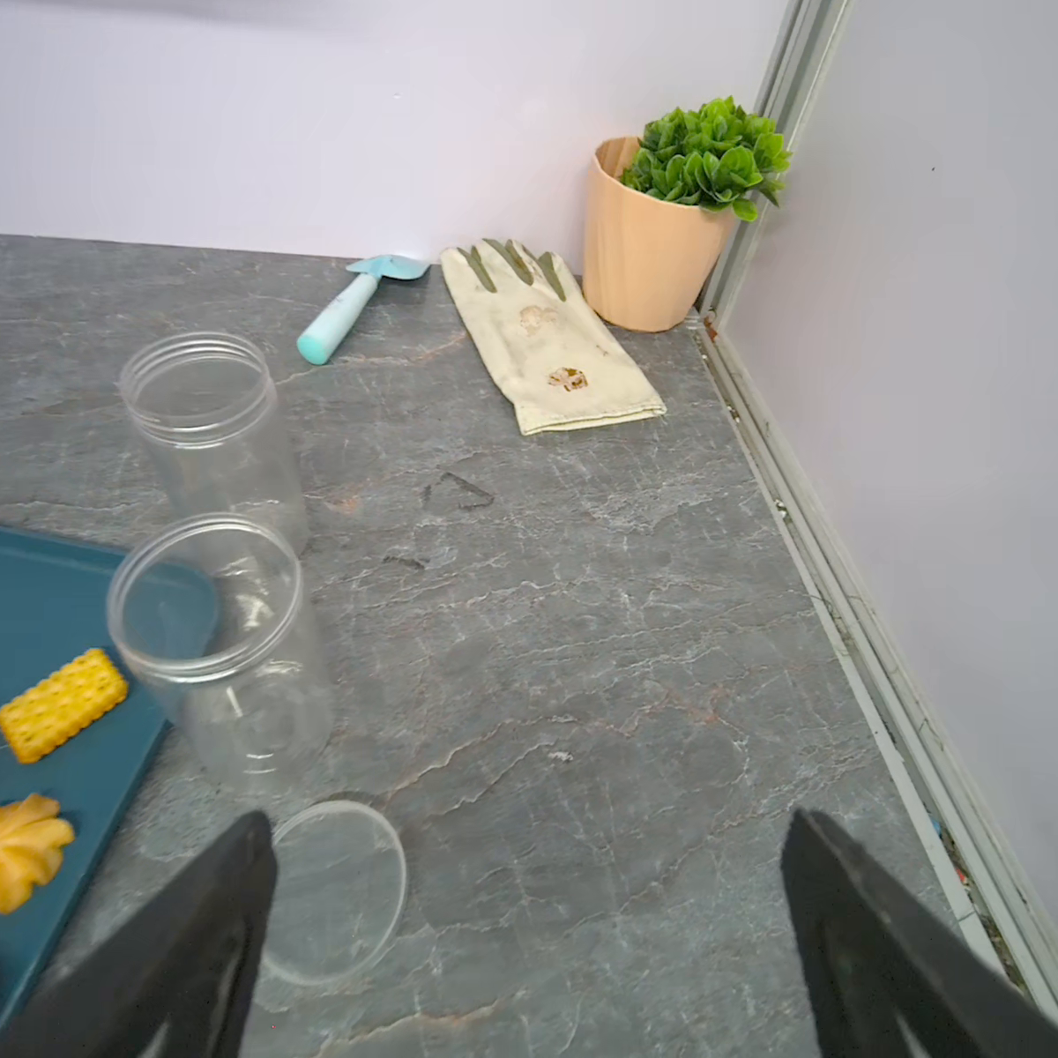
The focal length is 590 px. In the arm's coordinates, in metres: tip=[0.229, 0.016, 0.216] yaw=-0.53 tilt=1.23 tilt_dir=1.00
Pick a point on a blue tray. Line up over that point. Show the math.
Blue tray: pixel (32, 597)
Spot straight below the gripper: (472, 1015)
Error right in the image ≈ -0.259 m
Error up in the image ≈ 0.165 m
Image right, in the arm's axes = (cos(yaw), sin(yaw)) = (cos(-0.53), sin(-0.53)) = (0.863, -0.506)
Image up, in the arm's axes = (-sin(yaw), cos(yaw)) = (0.506, 0.863)
Move = error right × image right + error up × image up = -0.259 × (0.863, -0.506) + 0.165 × (0.506, 0.863) = (-0.140, 0.273) m
New position = tip + move = (0.229, 0.016) + (-0.140, 0.273) = (0.089, 0.289) m
Length of the move = √((-0.140)² + 0.273²) = 0.307 m
Lined up before moving (within 0.02 m)? 0.307 ≥ 0.02, so no
